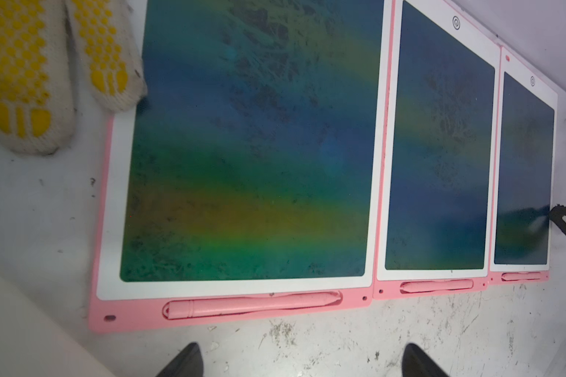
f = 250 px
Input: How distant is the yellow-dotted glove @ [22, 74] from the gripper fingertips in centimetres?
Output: ~16.6 cm.
